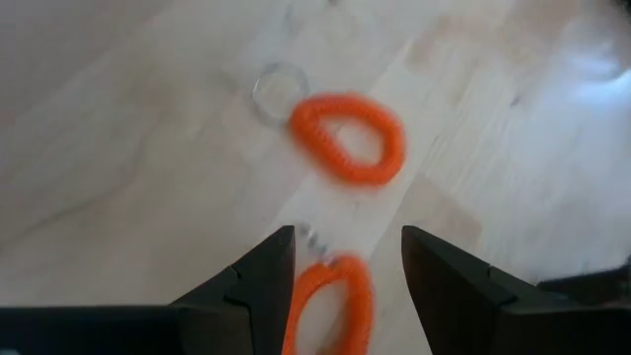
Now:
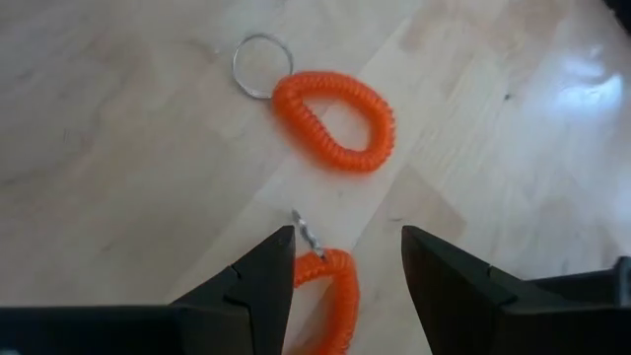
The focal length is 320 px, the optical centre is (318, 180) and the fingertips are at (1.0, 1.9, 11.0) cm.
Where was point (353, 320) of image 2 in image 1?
[371, 322]
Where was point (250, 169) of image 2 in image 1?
[274, 188]
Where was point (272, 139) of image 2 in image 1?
[293, 158]
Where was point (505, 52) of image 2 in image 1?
[511, 58]
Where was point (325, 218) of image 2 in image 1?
[343, 228]
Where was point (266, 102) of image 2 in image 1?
[285, 125]
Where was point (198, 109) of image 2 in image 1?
[225, 137]
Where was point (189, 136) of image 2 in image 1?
[219, 161]
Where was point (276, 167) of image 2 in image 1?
[298, 184]
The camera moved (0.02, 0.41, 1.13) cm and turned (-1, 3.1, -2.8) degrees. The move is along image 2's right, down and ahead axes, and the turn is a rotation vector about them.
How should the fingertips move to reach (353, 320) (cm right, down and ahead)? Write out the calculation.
Match in image 1: (371, 322)
Lens distortion: small
Corrected for the turn = (371, 322) rotated by (1, -3.1, 2.8) degrees = (346, 316)
Disparity in x = 346 - 353 = -7 px, too small to triangulate
Estimated depth ~ 12.8 cm
Right of the camera = (x - centre x) * depth / focal length = (353 - 318) * 12.8 / 320 = 1.4 cm
Down from the camera = (y - centre y) * depth / focal length = (320 - 180) * 12.8 / 320 = 5.6 cm
Offset = (right, down, depth) - fingertips = (1.4, 5.6, 12.8) - (1.0, 1.9, 11.0) = (0.4, 3.7, 1.8) cm
Between the fingers? no
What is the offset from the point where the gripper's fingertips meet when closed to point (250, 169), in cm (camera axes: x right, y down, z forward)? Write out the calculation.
Match in image 1: (274, 188)
Lens distortion: small
Corrected for the turn = (274, 188) rotated by (1, -3.1, 2.8) degrees = (256, 180)
Disparity in y = 180 - 169 = 11 px
Pixels from centre = 180 - 180 = 0 px
Depth = (focal length * move down - pixels from centre * move ahead) / disparity = (320 * 0.41 - 0 * 1.13) / 11 = (131.2 - 0) / 11 = 131.2 / 11 = 11.9 cm
Right of the camera = (x - centre x) * depth / focal length = (250 - 318) * 11.9 / 320 = -2.5 cm
Down from the camera = (y - centre y) * depth / focal length = (169 - 180) * 11.9 / 320 = -0.4 cm
Offset = (right, down, depth) - fingertips = (-2.5, -0.4, 11.9) - (1.0, 1.9, 11.0) = (-3.5, -2.3, 0.9) cm
Between the fingers? no
